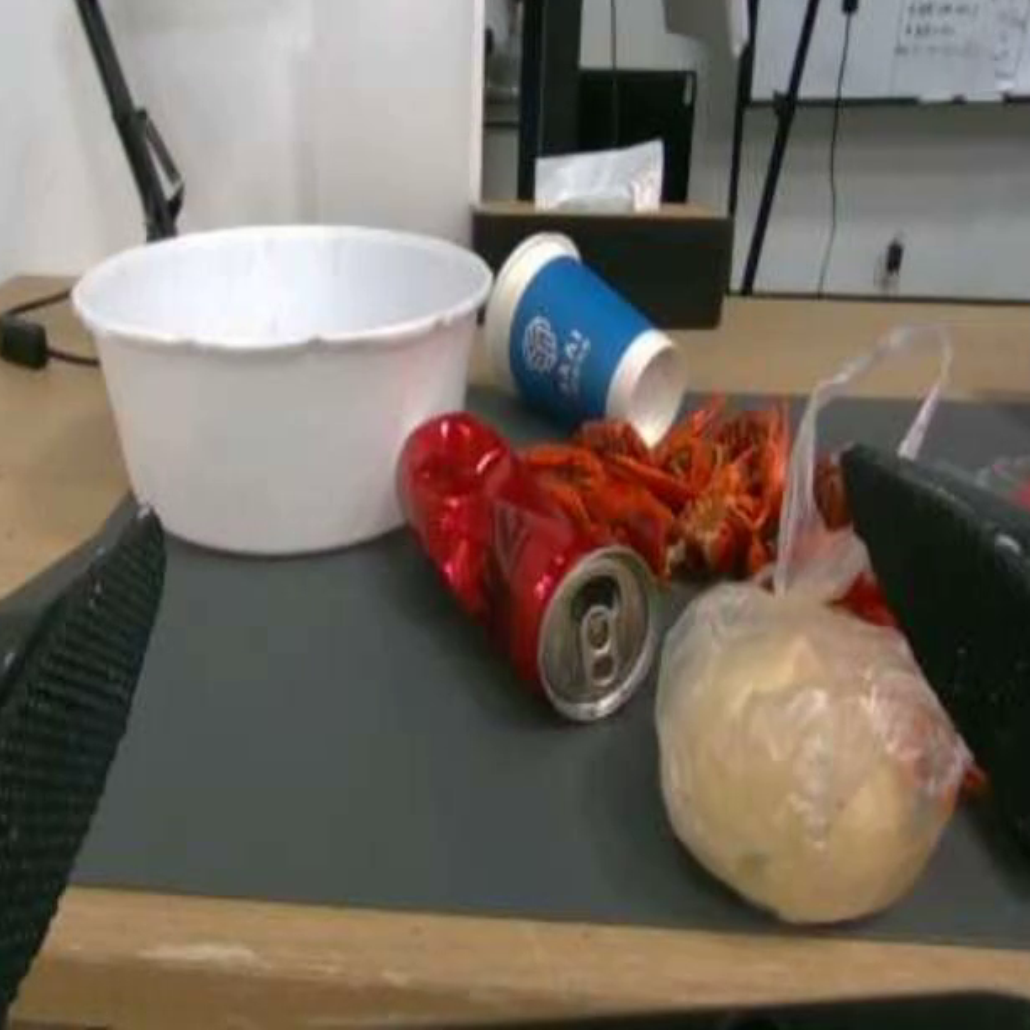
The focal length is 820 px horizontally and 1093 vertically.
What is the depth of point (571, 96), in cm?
91.8
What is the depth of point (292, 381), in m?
0.365
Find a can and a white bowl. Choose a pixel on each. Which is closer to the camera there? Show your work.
Can: pixel (561, 598), depth ~ 29.4 cm
White bowl: pixel (275, 359), depth ~ 35.9 cm
Compare the depths: 29.4 < 35.9
Closer: can
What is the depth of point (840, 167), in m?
2.710
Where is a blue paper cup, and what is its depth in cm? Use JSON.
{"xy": [578, 350], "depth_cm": 50.7}
